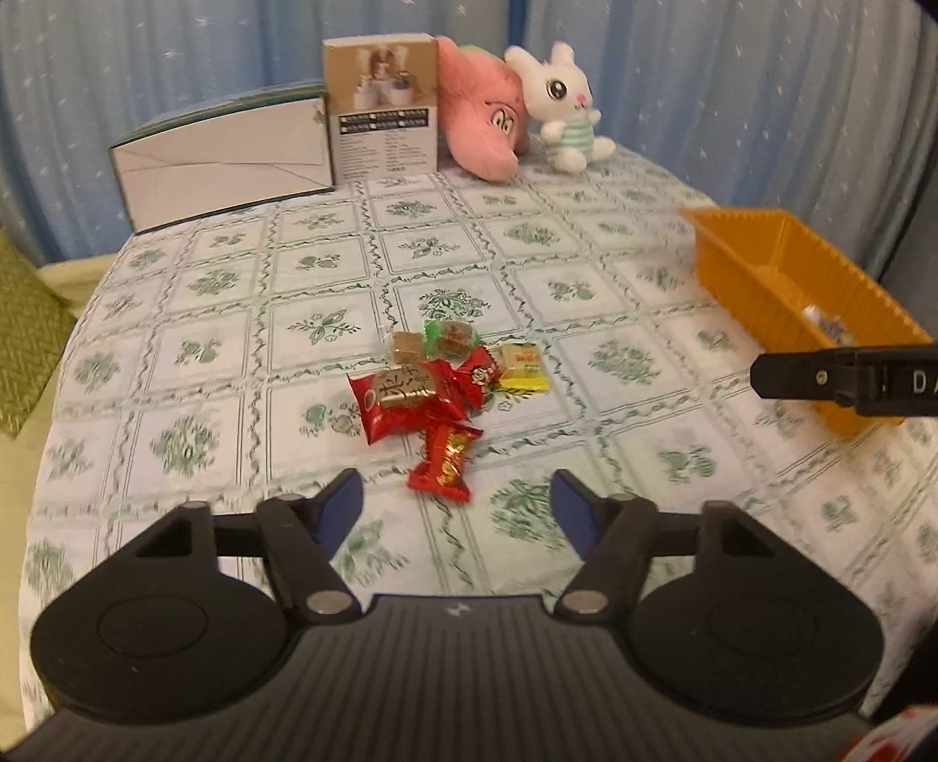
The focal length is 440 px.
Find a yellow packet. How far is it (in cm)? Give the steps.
Location: (522, 368)
Opposite edges: (499, 370), (542, 365)
Apparent size = √((542 − 499)² + (370 − 365)²) = 43 px
True size ≈ 2.9 cm
Depth = focal length × true size ÷ apparent size = 440 × 2.9 ÷ 43 = 29.7 cm
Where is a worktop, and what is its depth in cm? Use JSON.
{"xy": [329, 258], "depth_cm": 37.7}
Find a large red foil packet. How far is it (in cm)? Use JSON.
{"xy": [396, 401], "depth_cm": 23.7}
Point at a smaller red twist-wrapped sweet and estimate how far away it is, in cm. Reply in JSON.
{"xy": [444, 463], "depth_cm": 22.4}
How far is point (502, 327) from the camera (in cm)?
32.5
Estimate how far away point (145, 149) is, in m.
0.37
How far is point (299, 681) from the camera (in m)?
0.04
